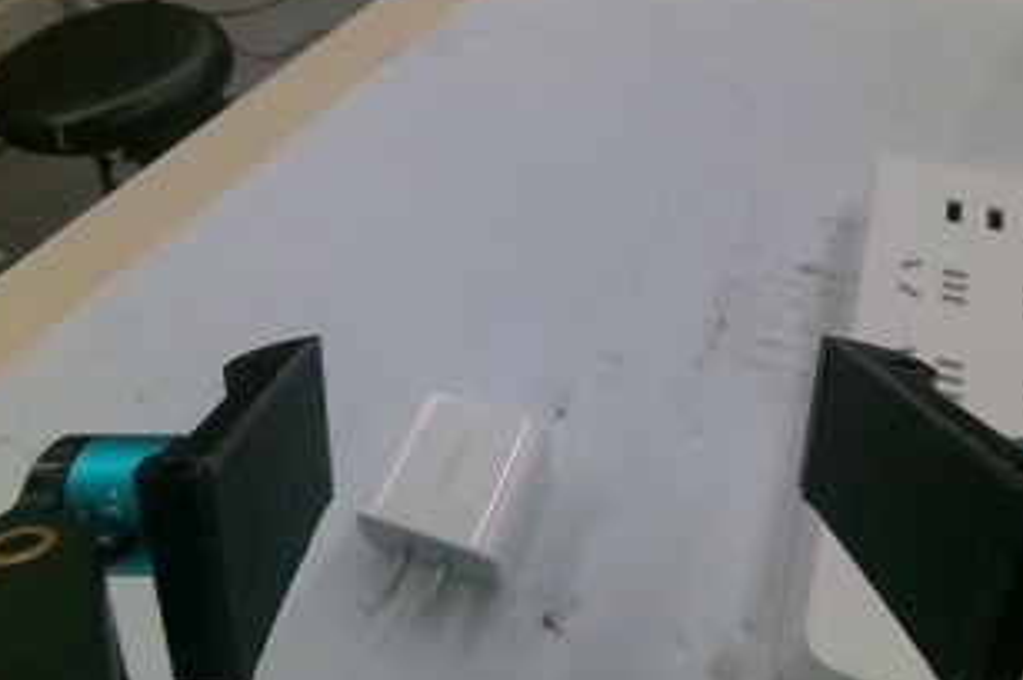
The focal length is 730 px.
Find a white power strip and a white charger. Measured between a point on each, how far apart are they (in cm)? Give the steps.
White power strip: at (994, 281), depth ≈ 24.7 cm
White charger: at (451, 511), depth ≈ 21.2 cm
Offset in the image plane ≈ 19.8 cm
Depth offset = 24.7 - 21.2 = 3.5 cm
Straight-line distance = √(offset in the image plane² + depth offset²) = √(19.8² + 3.5²) = 20.1 cm
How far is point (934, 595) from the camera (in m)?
0.08
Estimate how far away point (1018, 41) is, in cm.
38.7
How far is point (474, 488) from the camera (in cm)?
21.6
